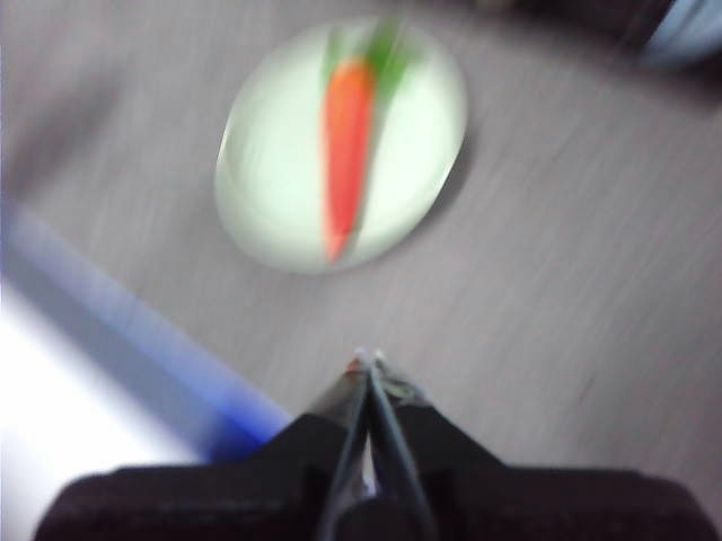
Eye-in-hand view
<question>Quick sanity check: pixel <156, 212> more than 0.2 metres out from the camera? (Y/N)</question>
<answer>Y.</answer>
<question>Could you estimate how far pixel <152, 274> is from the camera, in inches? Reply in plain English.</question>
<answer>In this image, the depth of pixel <152, 274> is roughly 16.7 inches.</answer>
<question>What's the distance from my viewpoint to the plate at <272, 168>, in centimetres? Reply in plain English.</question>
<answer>The plate at <272, 168> appears at a camera distance of 45.2 centimetres.</answer>
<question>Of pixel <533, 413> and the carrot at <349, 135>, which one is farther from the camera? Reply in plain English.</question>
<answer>From the camera's viewpoint, the farther of the carrot at <349, 135> and pixel <533, 413> is the carrot at <349, 135>.</answer>
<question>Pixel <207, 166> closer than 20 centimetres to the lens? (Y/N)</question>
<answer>N.</answer>
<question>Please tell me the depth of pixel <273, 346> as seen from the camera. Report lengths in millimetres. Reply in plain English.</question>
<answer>Measured from the camera, pixel <273, 346> is 382 millimetres away.</answer>
